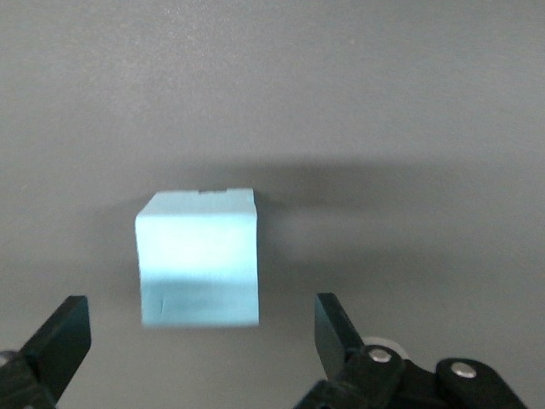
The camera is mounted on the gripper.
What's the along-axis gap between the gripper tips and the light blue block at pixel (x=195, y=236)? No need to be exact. The light blue block at pixel (x=195, y=236) is 1 in ahead.
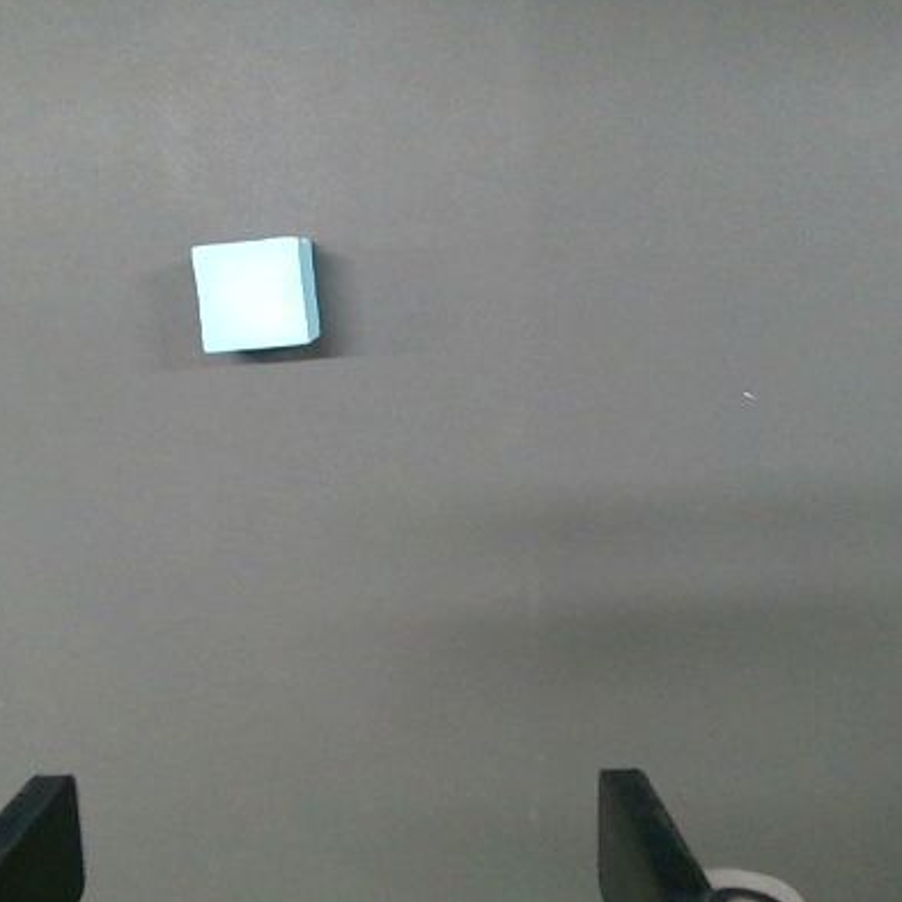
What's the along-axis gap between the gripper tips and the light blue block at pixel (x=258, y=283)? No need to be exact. The light blue block at pixel (x=258, y=283) is 14 in ahead.
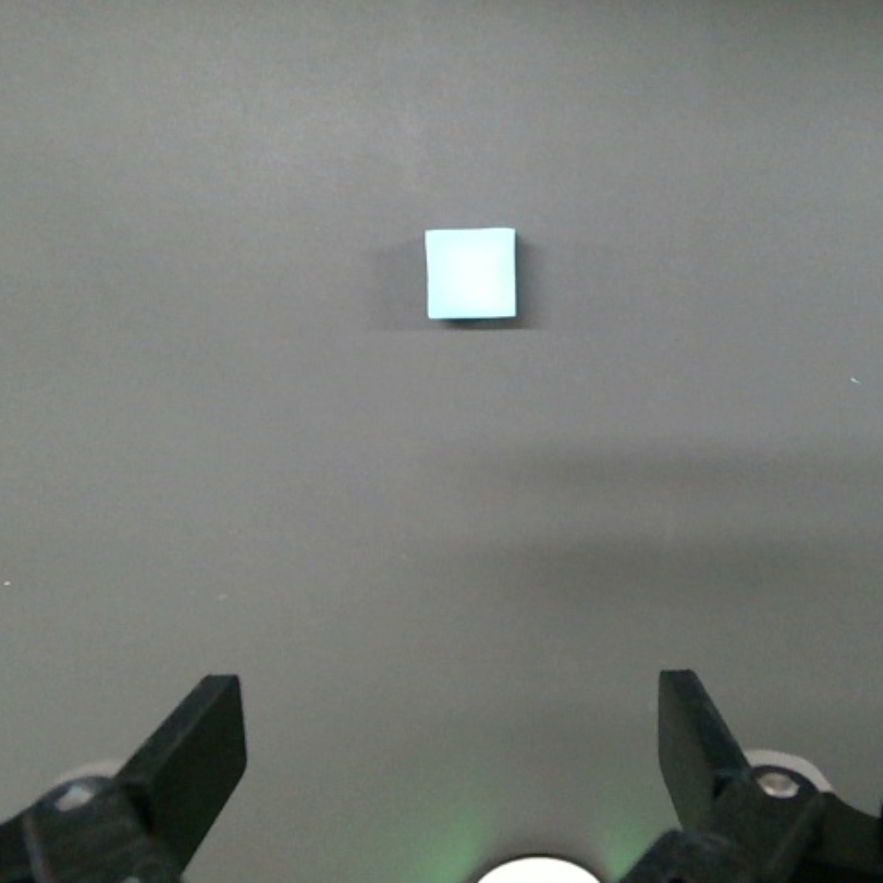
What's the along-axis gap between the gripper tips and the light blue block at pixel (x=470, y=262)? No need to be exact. The light blue block at pixel (x=470, y=262) is 13 in ahead.
